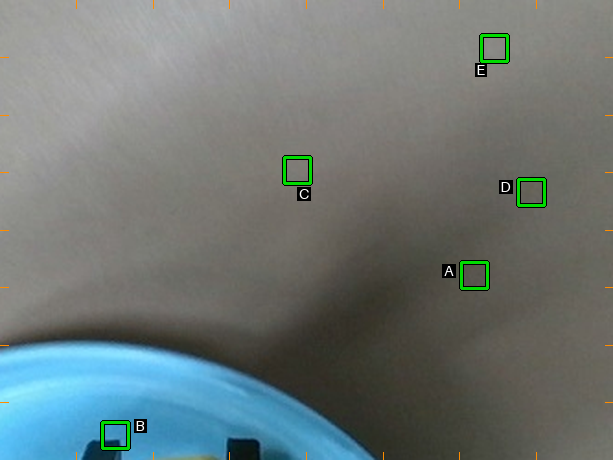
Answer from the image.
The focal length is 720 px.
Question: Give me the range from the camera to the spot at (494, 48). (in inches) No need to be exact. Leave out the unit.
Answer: 7

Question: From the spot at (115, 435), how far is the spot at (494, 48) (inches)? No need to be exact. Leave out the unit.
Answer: 6

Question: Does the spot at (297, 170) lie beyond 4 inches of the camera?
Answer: yes

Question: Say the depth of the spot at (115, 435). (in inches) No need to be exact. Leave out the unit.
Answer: 7

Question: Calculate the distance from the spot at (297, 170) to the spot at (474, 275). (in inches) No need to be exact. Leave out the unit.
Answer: 2

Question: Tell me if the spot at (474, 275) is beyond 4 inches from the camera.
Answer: yes

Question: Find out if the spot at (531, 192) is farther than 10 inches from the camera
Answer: no

